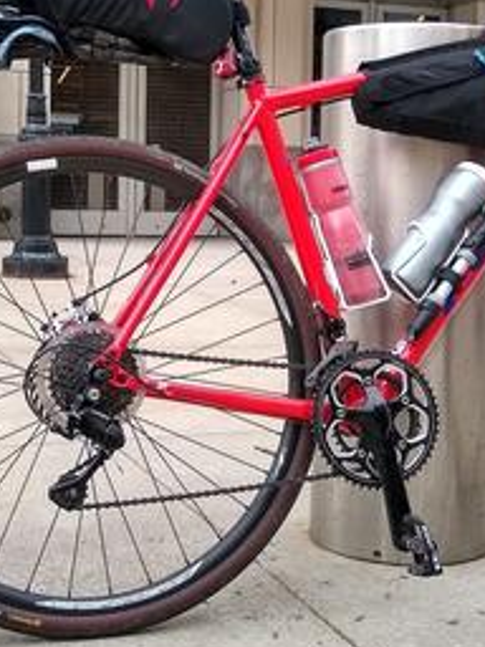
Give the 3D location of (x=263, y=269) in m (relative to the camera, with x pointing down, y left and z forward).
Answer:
(-0.12, -0.05, 2.71)

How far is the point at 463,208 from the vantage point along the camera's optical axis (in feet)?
9.34

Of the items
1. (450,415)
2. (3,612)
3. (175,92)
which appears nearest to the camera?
(3,612)

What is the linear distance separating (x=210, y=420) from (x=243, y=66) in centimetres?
214

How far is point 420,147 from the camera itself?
2987mm

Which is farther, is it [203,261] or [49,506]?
[49,506]

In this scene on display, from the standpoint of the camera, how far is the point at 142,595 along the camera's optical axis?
2688mm

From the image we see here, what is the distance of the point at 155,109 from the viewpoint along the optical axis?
1529 centimetres

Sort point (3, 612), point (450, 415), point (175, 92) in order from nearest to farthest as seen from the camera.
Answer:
point (3, 612), point (450, 415), point (175, 92)

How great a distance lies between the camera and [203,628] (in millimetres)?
2740

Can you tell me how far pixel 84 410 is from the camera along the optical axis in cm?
259

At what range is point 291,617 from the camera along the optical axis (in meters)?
2.80

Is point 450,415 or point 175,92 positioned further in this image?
point 175,92

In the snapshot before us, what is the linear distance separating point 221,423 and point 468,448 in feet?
5.00

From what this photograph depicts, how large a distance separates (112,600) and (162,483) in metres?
1.23

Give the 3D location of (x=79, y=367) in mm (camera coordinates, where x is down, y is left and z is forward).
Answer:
(89, 334, 2591)

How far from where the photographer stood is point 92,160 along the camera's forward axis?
260 cm

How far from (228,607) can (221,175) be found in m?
0.97

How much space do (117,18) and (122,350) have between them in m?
0.68

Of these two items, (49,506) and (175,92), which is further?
(175,92)

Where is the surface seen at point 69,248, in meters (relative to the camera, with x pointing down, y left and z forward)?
(-0.24, 0.55, 3.97)

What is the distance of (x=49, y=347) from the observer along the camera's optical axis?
8.55 feet

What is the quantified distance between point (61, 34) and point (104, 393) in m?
0.74
